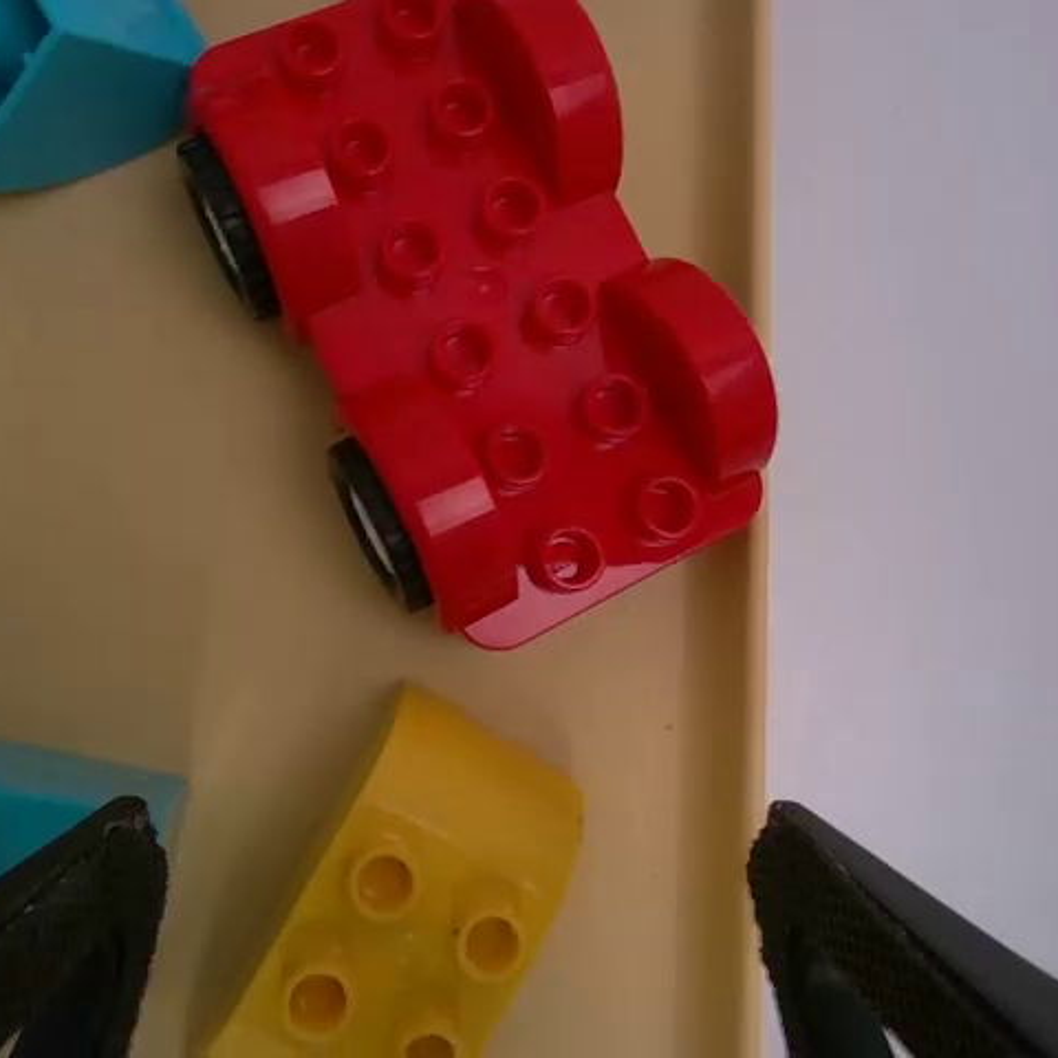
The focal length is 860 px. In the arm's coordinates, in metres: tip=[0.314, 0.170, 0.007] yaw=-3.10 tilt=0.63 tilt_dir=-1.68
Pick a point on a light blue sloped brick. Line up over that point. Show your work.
Light blue sloped brick: at (1, 838)
Going straight down, the gripper lands at: (435, 819)
Gap right in the image ≈ -0.050 m
Gap up in the image ≈ 0.001 m
Image right, in the arm's axes = (cos(yaw), sin(yaw)) = (cos(-3.10), sin(-3.10)) = (-0.999, -0.042)
Image up, in the arm's axes = (-sin(yaw), cos(yaw)) = (0.042, -0.999)
Move = gap right × image right + gap up × image up = -0.050 × (-0.999, -0.042) + 0.001 × (0.042, -0.999) = (0.050, 0.001) m
Goal = tip + move = (0.314, 0.170) + (0.050, 0.001) = (0.364, 0.171) m
Length of the move = √(0.050² + 0.001²) = 0.050 m
Lined up already (within 0.02 m)? 0.050 ≥ 0.02, so no
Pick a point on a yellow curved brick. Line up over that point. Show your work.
Yellow curved brick: at (419, 884)
Going straight down, the gripper lands at: (435, 819)
Gap right in the image ≈ -0.002 m
Gap up in the image ≈ -0.008 m
Image right, in the arm's axes = (cos(yaw), sin(yaw)) = (cos(-3.10), sin(-3.10)) = (-0.999, -0.042)
Image up, in the arm's axes = (-sin(yaw), cos(yaw)) = (0.042, -0.999)
Move = gap right × image right + gap up × image up = -0.002 × (-0.999, -0.042) + (-0.008) × (0.042, -0.999) = (0.002, 0.008) m
Goal = tip + move = (0.314, 0.170) + (0.002, 0.008) = (0.316, 0.178) m
Length of the move = √(0.002² + 0.008²) = 0.008 m
Lined up already (within 0.02 m)? 0.008 < 0.02, so yes
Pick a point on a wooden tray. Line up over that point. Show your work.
Wooden tray: at (739, 664)
Going straight down, the gripper lands at: (435, 819)
Gap right in the image ≈ 0.052 m
Gap up in the image ≈ 0.021 m
Image right, in the arm's axes = (cos(yaw), sin(yaw)) = (cos(-3.10), sin(-3.10)) = (-0.999, -0.042)
Image up, in the arm's axes = (-sin(yaw), cos(yaw)) = (0.042, -0.999)
Move = gap right × image right + gap up × image up = 0.052 × (-0.999, -0.042) + 0.021 × (0.042, -0.999) = (-0.051, -0.023) m
Goal = tip + move = (0.314, 0.170) + (-0.051, -0.023) = (0.263, 0.147) m
Length of the move = √((-0.051)² + (-0.023)²) = 0.056 m
Lined up already (within 0.02 m)? 0.056 ≥ 0.02, so no
